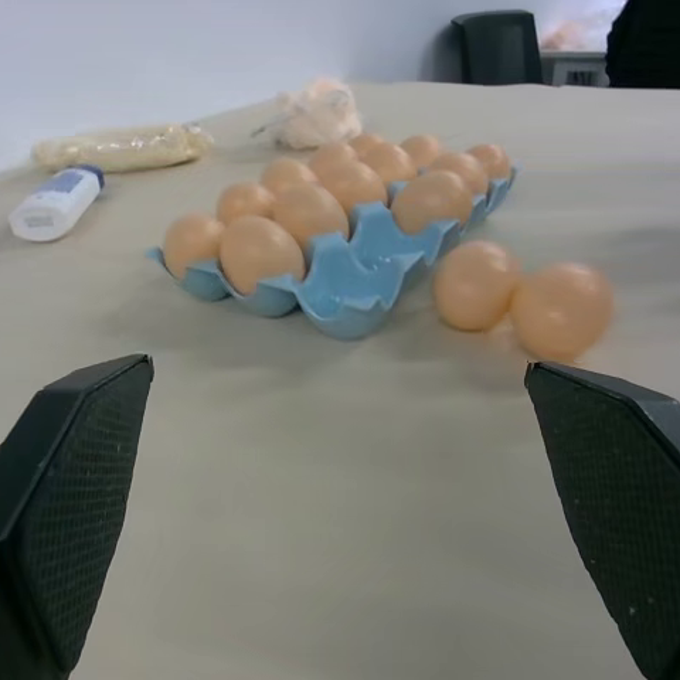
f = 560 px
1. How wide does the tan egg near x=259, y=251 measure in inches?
1.5 inches
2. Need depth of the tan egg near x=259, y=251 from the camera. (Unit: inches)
10.4 inches
